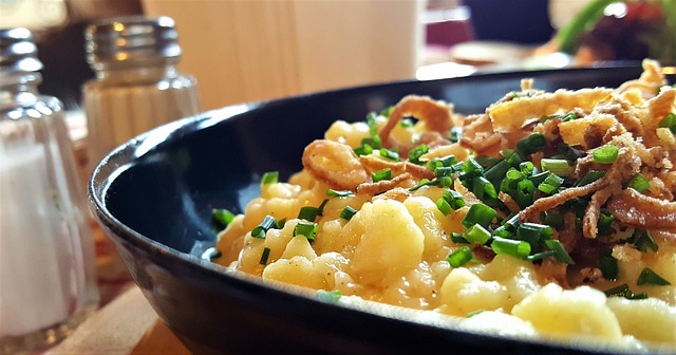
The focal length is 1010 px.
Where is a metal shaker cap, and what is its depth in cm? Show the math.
Pixel: (131, 39)
Edges: (87, 42), (177, 37)
Apparent size = √((177 - 87)² + (42 - 37)²) = 90 px
Actual size ≈ 3.3 cm
Distance = focal length × actual size / apparent size = 1010 × 3.3 / 90 = 37.0 cm
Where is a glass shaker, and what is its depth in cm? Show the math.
Pixel: (133, 80)
Edges: (92, 166), (151, 18)
Apparent size = √((151 - 92)² + (166 - 18)²) = 159 px
Actual size ≈ 5.8 cm
Distance = focal length × actual size / apparent size = 1010 × 5.8 / 159 = 36.8 cm
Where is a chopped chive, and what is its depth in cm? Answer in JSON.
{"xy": [510, 247], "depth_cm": 22.7}
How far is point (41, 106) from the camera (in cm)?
32.9
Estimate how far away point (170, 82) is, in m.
0.375
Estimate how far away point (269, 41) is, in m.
0.433
